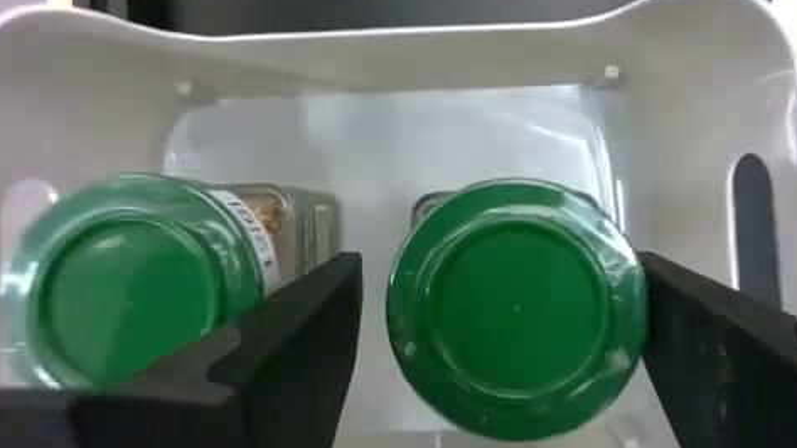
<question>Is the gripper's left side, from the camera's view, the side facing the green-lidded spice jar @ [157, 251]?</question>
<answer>yes</answer>
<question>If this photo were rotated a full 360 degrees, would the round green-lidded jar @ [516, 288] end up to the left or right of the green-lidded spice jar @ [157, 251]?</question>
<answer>right</answer>
